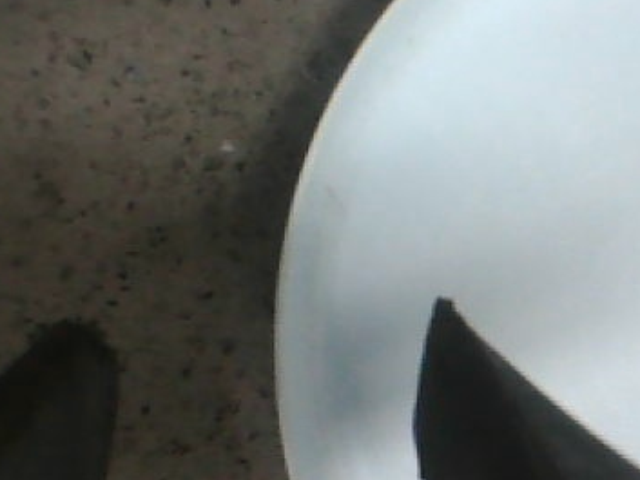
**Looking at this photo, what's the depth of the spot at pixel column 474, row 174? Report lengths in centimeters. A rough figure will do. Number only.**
17

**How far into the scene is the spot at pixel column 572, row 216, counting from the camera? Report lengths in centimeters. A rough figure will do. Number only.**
18

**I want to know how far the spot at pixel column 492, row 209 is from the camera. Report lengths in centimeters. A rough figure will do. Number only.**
17

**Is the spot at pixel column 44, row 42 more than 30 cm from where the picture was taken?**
Nope.

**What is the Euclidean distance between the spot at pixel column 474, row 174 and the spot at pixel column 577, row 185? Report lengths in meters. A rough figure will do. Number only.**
0.02

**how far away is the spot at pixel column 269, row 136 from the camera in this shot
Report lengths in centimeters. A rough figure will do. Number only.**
16

